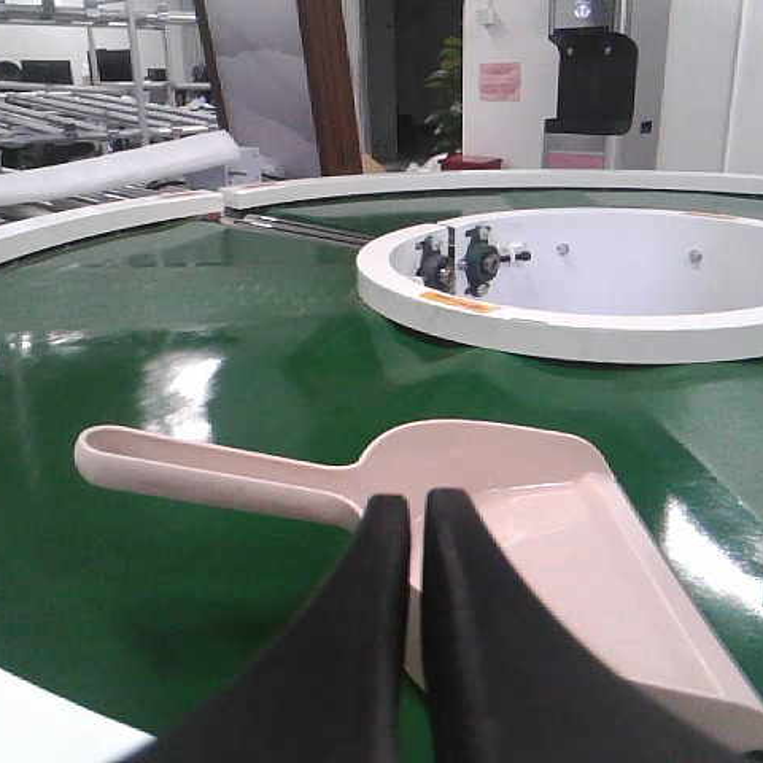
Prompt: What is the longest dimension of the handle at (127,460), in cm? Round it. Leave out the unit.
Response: 12

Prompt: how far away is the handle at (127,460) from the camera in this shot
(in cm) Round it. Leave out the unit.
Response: 34

